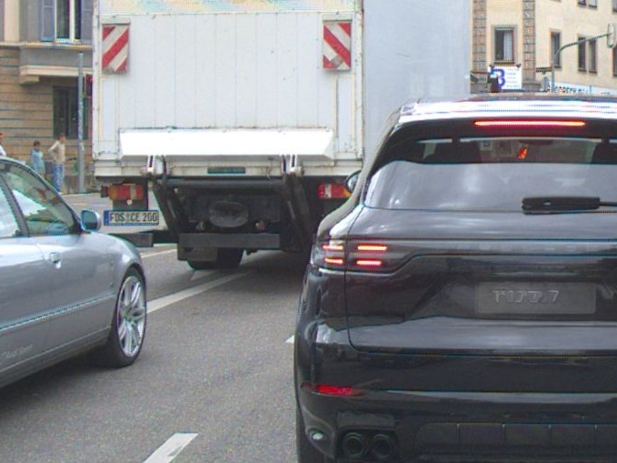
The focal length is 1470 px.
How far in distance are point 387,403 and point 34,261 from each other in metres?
2.83

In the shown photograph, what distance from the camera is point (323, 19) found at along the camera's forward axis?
13199mm

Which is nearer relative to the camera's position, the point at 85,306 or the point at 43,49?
the point at 85,306

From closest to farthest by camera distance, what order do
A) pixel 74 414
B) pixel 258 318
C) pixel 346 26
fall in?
pixel 74 414 → pixel 258 318 → pixel 346 26

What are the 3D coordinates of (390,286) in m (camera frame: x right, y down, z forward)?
(0.32, 0.20, 5.69)

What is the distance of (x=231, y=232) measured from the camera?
46.4 feet

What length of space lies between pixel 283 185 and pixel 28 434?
5.85 metres

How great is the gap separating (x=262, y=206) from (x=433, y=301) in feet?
26.5

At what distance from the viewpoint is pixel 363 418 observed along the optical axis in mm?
5666

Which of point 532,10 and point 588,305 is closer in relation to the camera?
point 588,305

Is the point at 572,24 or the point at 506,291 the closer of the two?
the point at 506,291

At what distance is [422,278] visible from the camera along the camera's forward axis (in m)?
5.68

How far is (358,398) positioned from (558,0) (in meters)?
66.3

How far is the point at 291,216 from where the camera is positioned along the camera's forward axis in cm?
1376

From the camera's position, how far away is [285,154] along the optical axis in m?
13.2

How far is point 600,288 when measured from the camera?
543cm

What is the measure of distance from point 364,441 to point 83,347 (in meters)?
3.44

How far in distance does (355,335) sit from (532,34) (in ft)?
209

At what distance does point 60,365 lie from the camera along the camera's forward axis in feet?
28.5

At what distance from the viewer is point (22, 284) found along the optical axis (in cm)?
787

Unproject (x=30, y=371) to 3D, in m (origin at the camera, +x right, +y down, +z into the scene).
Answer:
(-1.44, 0.69, 8.03)

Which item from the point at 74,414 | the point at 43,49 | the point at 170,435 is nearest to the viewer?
the point at 170,435

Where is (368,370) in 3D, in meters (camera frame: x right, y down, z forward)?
(0.23, 0.51, 5.68)
